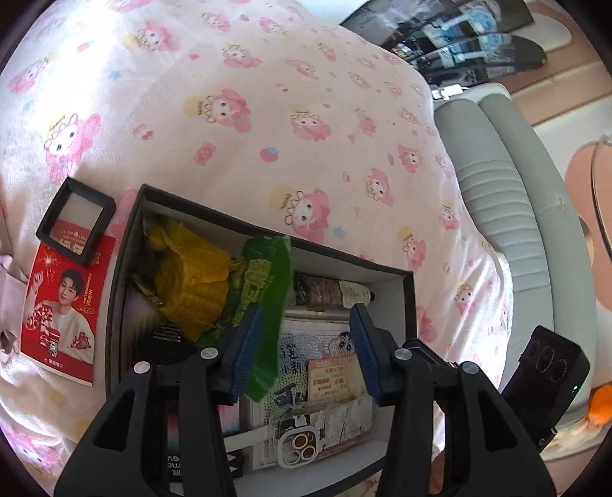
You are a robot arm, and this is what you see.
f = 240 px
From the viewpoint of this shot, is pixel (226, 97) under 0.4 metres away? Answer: Yes.
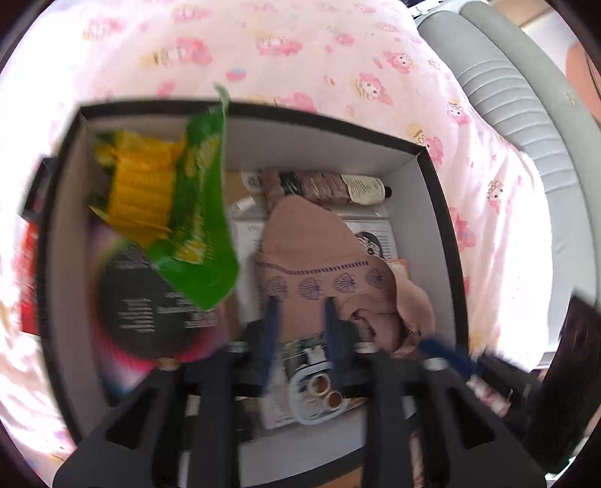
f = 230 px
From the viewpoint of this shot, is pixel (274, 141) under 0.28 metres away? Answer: Yes.
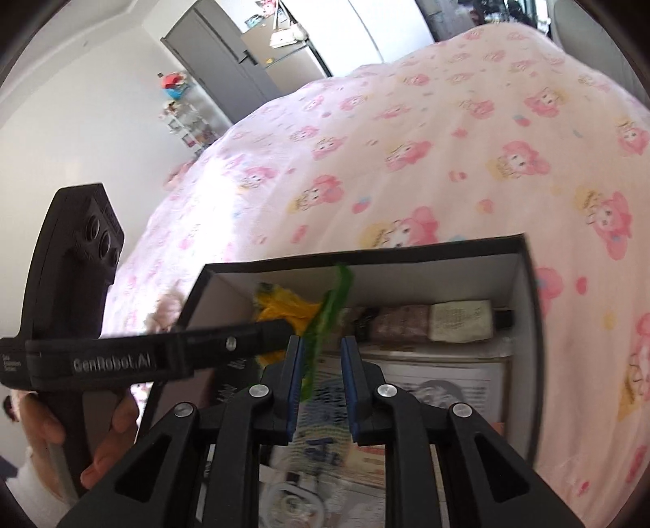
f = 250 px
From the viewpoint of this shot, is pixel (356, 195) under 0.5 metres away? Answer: Yes.
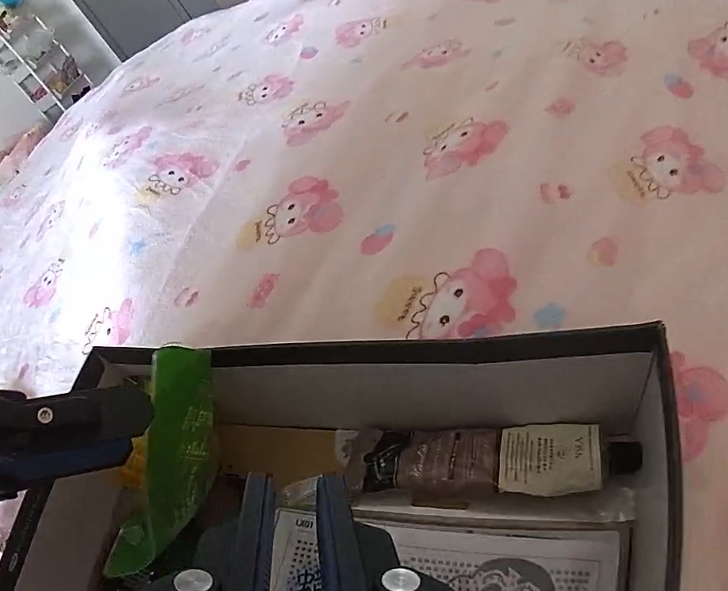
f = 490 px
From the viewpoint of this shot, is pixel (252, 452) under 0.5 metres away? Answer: Yes.
